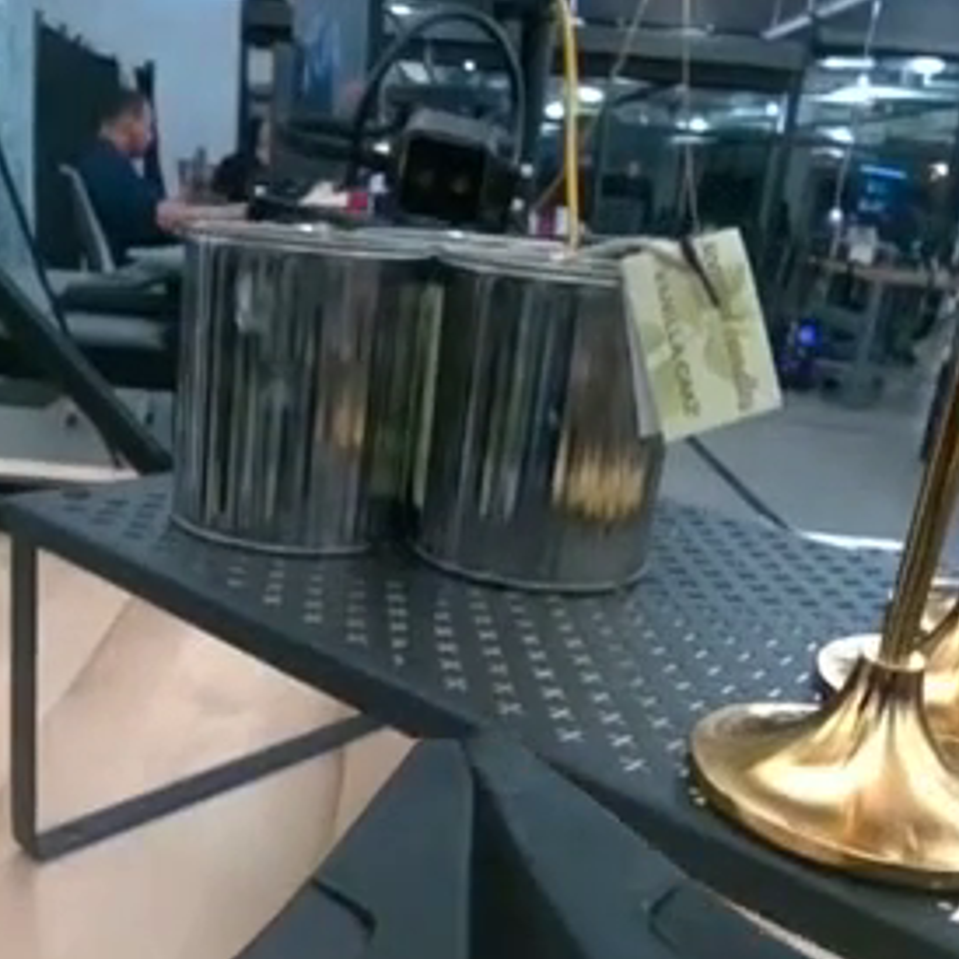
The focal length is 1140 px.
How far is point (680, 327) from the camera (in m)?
0.305
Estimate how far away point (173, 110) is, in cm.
486.3
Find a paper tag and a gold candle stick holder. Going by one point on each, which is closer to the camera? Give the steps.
Paper tag: pixel (698, 341), depth ≈ 30.7 cm
Gold candle stick holder: pixel (831, 775), depth ≈ 20.7 cm
Comparison: 20.7 < 30.7
Answer: gold candle stick holder
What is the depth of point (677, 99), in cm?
460.0
